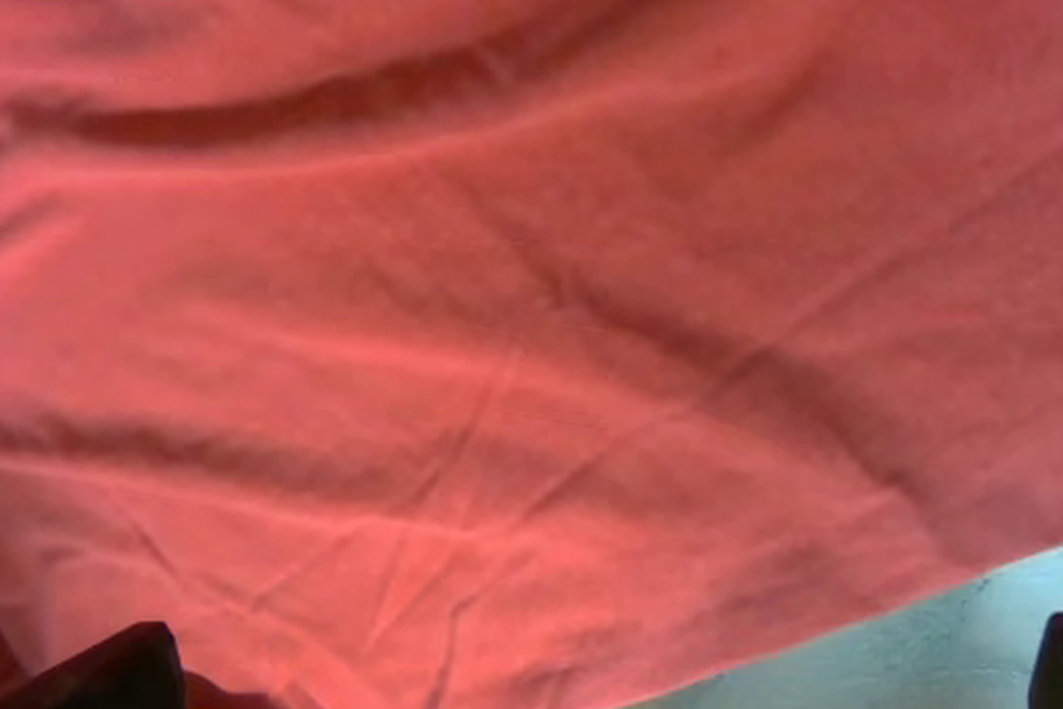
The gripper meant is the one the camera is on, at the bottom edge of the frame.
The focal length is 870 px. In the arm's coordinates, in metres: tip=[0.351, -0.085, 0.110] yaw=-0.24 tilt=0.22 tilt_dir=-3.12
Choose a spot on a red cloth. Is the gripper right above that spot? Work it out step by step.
Red cloth: at (482, 298)
Where the gripper would land: (714, 285)
Error right in the picture ≈ -0.058 m
Error up in the picture ≈ -0.009 m
Picture right, in the arm's axes = (cos(yaw), sin(yaw)) = (cos(-0.24), sin(-0.24)) = (0.971, -0.238)
Picture up, in the arm's axes = (-sin(yaw), cos(yaw)) = (0.238, 0.971)
Move = error right · picture right + error up · picture up = -0.058 · (0.971, -0.238) + (-0.009) · (0.238, 0.971) = (-0.058, 0.005) m
Goal = tip + move = (0.351, -0.085) + (-0.058, 0.005) = (0.293, -0.080) m
Length of the move = √((-0.058)² + 0.005²) = 0.058 m
Lined up (within 0.02 m)? 0.058 ≥ 0.02, so no
